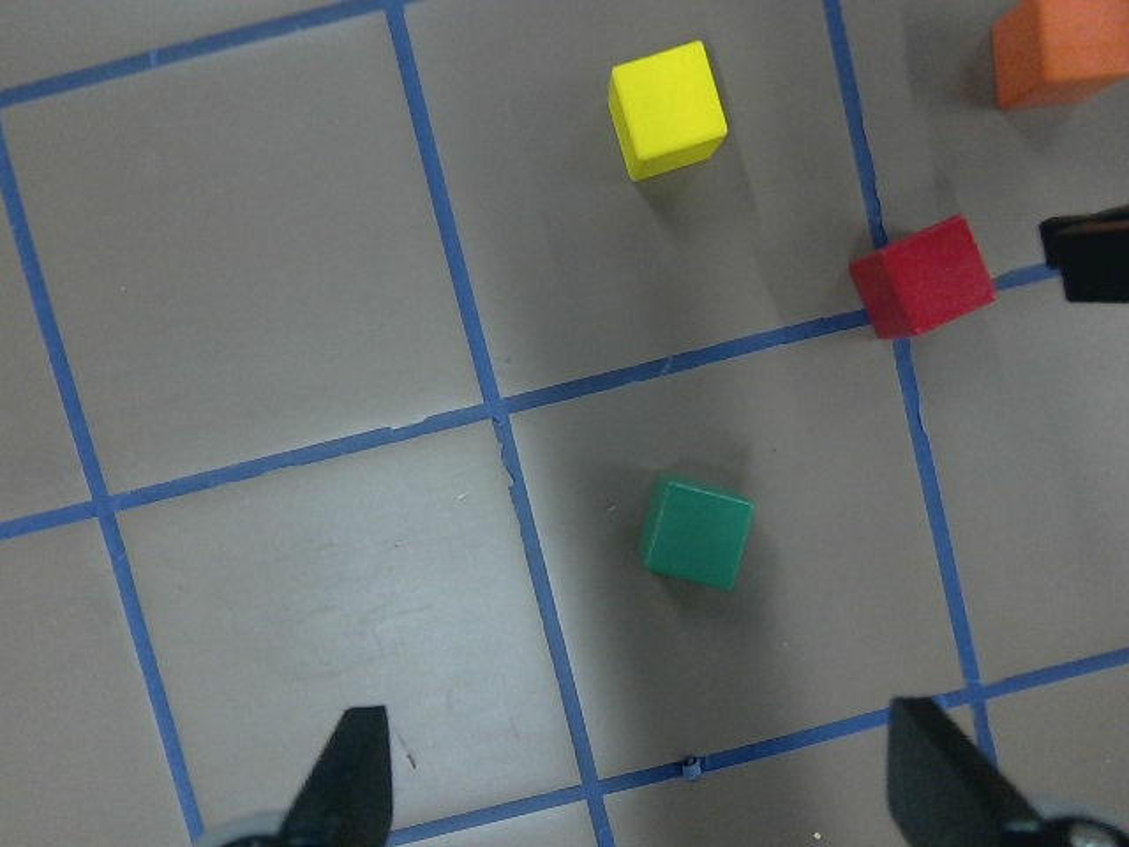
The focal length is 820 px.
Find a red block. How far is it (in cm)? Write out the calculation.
Location: (930, 277)
Opposite edges: (904, 238), (942, 324)
Size in pixels = √((942 − 904)² + (324 − 238)²) = 94 px
Physical size ≈ 4.9 cm
Depth = focal length × physical size ÷ size in pixels = 820 × 4.9 ÷ 94 = 42.7 cm
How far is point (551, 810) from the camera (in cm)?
49.5
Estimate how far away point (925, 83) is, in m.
0.47
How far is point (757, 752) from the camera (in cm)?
49.5
